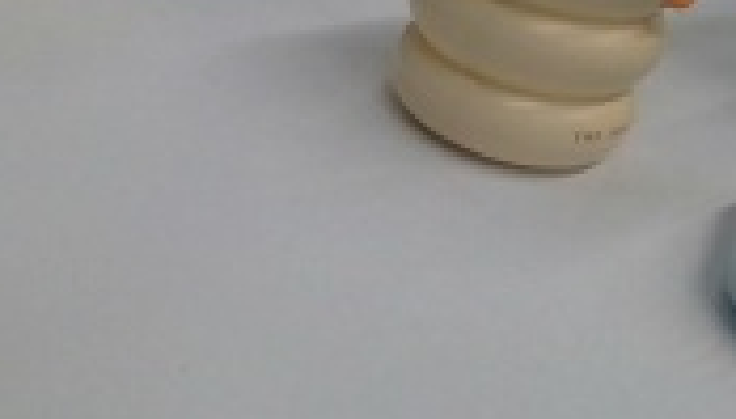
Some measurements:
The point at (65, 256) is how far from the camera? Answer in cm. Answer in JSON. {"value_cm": 26.8}
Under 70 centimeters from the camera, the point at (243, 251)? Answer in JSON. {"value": true}
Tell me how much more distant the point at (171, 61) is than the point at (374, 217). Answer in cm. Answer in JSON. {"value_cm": 6.1}
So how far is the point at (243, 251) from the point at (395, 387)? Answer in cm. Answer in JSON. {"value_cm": 6.7}
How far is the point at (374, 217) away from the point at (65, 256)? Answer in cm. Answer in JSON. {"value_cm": 10.7}
